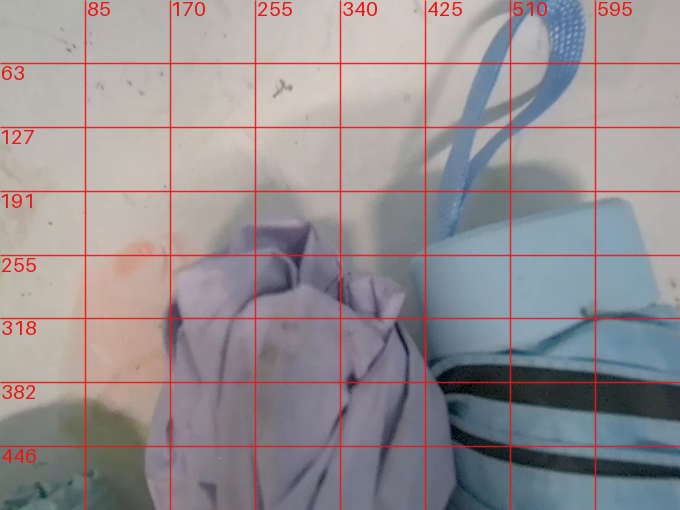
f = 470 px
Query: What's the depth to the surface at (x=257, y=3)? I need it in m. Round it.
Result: 0.14
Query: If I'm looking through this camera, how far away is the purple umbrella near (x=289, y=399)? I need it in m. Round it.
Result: 0.07
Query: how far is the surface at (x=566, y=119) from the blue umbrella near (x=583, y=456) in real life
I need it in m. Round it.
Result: 0.08
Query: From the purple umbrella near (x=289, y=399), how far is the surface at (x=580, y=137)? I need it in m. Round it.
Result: 0.11
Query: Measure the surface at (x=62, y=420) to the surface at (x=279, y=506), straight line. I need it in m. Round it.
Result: 0.09
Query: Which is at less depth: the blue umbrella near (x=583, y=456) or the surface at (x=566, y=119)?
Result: blue umbrella near (x=583, y=456)
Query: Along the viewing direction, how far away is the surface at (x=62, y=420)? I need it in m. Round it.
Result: 0.13
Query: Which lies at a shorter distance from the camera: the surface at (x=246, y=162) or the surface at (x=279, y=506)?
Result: surface at (x=279, y=506)
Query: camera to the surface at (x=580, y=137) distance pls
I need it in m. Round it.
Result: 0.14
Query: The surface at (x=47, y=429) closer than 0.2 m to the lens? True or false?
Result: True.
